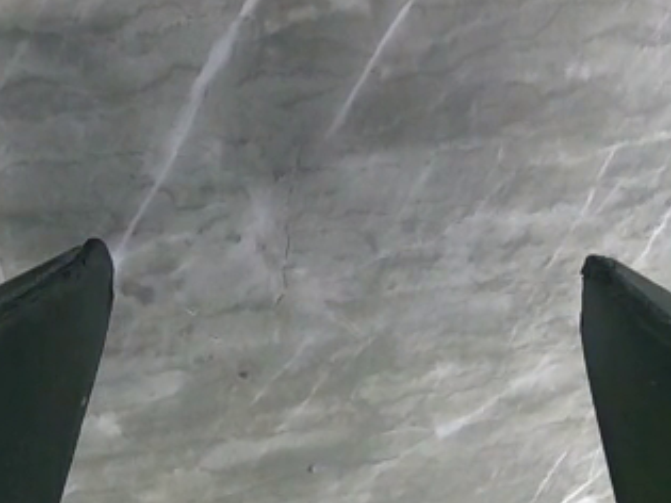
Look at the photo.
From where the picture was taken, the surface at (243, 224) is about 18.7 centimetres away.
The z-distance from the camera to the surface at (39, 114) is 15.9 centimetres.
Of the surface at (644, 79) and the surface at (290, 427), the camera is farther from the surface at (290, 427).
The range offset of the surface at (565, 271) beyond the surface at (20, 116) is 6.8 centimetres.
